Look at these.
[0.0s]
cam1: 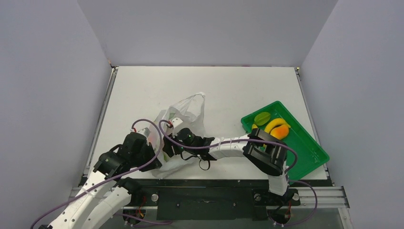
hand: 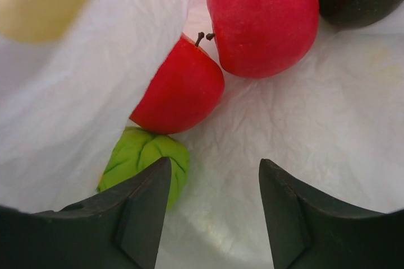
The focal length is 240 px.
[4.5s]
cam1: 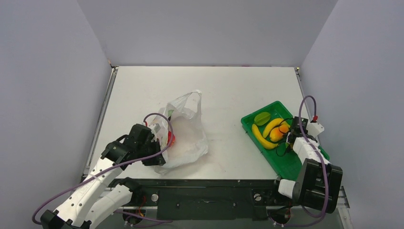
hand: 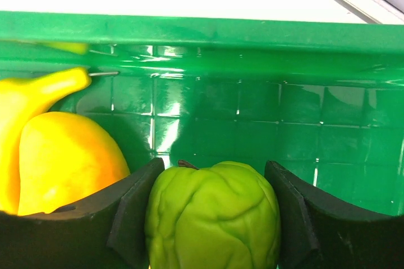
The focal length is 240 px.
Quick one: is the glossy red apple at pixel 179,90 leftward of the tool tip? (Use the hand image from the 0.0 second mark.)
Yes
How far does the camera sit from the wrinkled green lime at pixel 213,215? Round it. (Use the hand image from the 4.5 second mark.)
Approx. 9 cm
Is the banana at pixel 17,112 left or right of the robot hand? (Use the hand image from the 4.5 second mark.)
Left
